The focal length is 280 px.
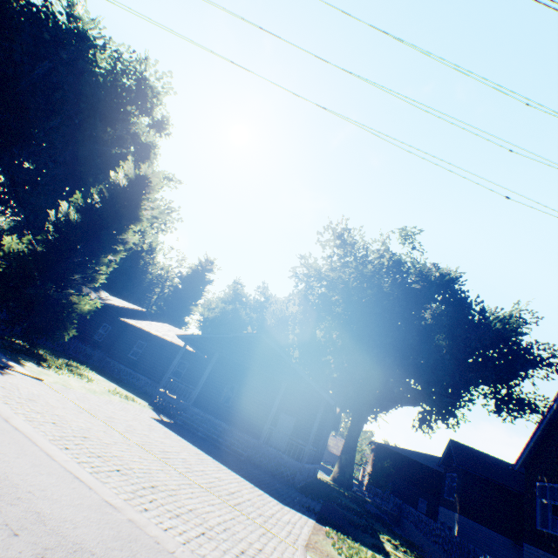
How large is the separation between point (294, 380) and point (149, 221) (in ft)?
109

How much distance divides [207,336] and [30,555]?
16.4 m

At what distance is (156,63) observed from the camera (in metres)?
43.7

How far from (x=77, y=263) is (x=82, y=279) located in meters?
1.30

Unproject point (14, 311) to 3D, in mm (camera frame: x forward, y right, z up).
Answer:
(15188, -14404, -1780)

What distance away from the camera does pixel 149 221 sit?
40594mm

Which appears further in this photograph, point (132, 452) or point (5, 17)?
point (5, 17)

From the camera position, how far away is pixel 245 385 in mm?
22062

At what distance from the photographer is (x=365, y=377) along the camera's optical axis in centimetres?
3025

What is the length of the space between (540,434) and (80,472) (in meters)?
21.2

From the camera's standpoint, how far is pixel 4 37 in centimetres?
2550

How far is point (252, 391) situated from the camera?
71.3 ft

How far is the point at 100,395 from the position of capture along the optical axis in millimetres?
12836

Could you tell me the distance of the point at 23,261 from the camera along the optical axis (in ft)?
47.5

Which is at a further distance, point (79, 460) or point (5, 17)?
point (5, 17)

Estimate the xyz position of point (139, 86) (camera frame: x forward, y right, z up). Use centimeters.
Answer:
(4228, -2107, 2913)

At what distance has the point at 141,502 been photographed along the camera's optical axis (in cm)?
480

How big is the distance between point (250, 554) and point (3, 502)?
385 centimetres

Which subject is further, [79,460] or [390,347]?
[390,347]

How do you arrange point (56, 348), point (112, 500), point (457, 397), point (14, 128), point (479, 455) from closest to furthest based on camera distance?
point (112, 500)
point (56, 348)
point (479, 455)
point (14, 128)
point (457, 397)

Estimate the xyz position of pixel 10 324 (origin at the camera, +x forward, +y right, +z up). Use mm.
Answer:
(14750, -14220, -2420)

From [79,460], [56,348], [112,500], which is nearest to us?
[112,500]

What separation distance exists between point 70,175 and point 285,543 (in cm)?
3907
